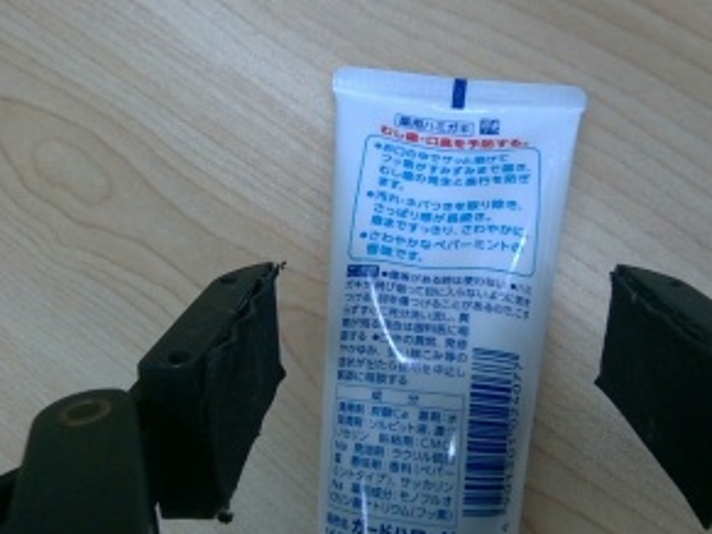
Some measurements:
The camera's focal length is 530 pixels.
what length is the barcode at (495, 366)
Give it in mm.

33 mm

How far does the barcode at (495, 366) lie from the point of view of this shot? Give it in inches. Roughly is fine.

4 in

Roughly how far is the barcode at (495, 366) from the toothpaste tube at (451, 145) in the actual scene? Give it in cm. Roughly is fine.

5 cm

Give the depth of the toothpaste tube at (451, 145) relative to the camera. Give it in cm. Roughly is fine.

13 cm

